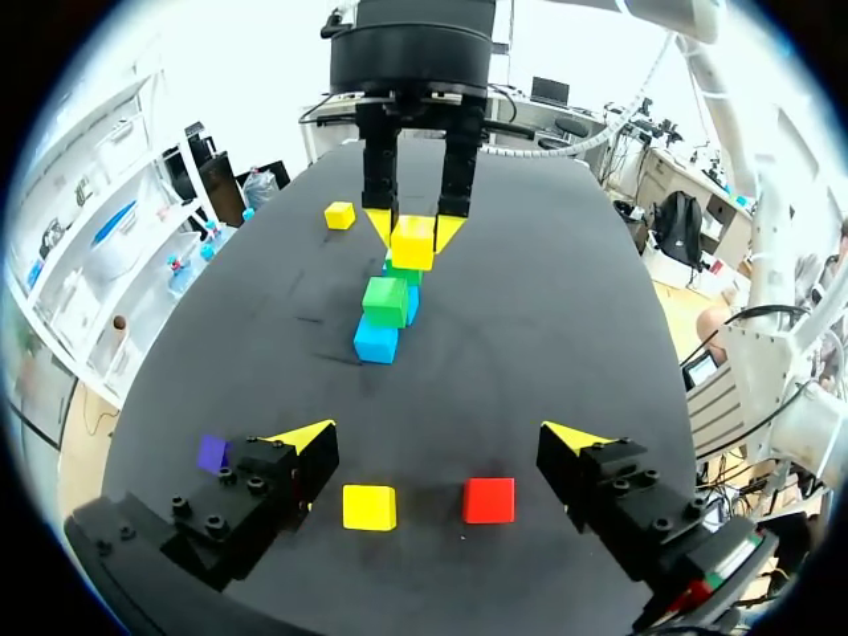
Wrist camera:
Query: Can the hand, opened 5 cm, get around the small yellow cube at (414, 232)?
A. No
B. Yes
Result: B.
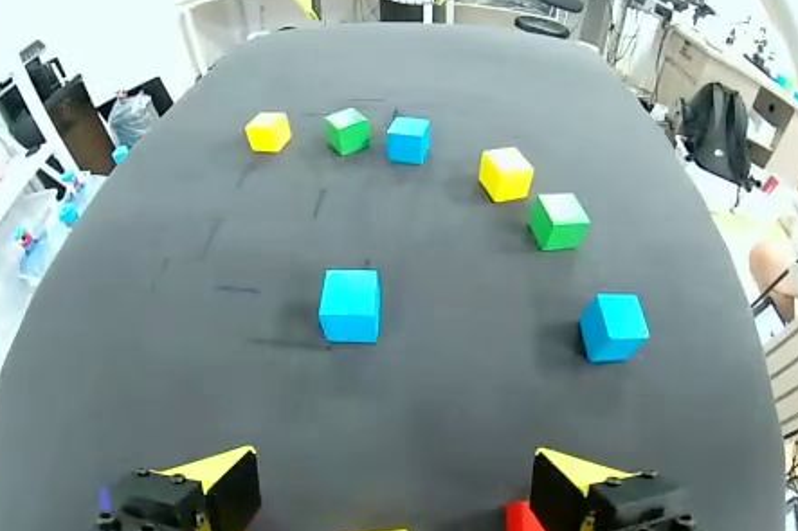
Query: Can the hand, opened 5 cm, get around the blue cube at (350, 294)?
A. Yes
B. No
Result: A.
